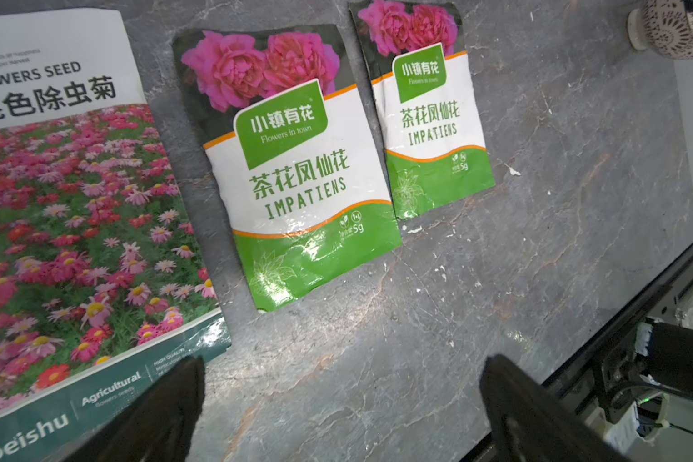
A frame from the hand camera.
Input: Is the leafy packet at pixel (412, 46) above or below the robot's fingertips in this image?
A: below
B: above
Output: B: above
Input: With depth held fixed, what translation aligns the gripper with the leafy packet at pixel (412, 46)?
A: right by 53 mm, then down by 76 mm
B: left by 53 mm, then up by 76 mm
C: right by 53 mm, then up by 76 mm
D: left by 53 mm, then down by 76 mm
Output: C: right by 53 mm, then up by 76 mm
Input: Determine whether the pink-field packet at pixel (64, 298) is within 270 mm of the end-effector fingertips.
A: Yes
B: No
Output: A: Yes
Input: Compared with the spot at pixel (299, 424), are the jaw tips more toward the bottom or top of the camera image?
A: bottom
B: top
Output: B: top
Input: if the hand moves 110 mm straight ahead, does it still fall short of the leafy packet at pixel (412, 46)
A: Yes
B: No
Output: A: Yes
